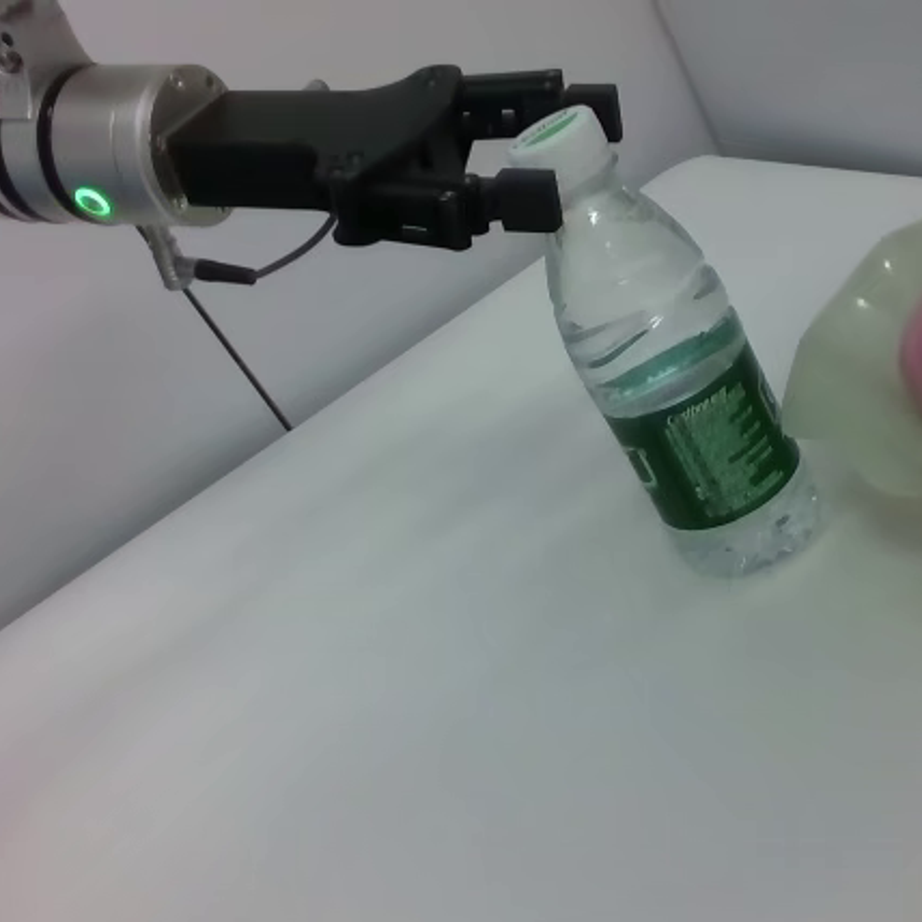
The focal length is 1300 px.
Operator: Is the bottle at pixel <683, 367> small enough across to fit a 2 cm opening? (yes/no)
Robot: No
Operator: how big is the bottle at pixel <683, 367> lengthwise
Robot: ~18.0 cm
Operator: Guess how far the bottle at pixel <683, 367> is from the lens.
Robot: ~44.3 cm
